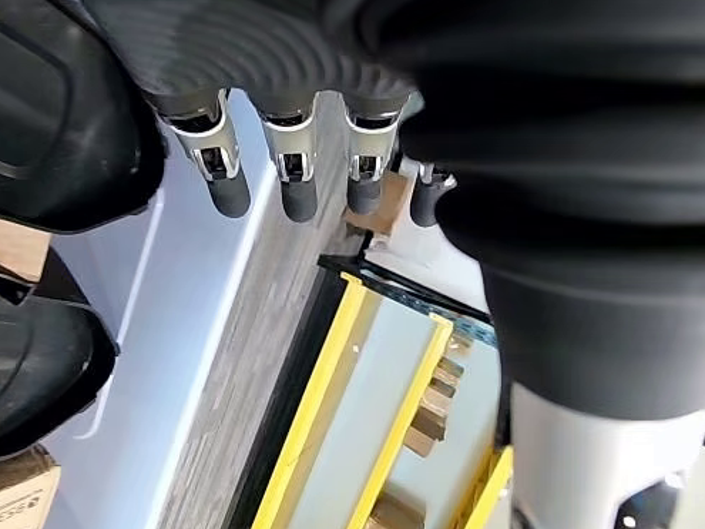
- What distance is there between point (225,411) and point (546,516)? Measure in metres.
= 1.164
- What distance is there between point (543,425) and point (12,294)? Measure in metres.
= 0.284
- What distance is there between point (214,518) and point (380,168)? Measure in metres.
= 1.366
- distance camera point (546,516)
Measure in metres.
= 0.066
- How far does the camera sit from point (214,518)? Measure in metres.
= 1.214
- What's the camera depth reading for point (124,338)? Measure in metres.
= 0.367
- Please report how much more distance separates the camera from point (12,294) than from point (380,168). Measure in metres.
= 0.075
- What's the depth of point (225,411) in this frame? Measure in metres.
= 1.116
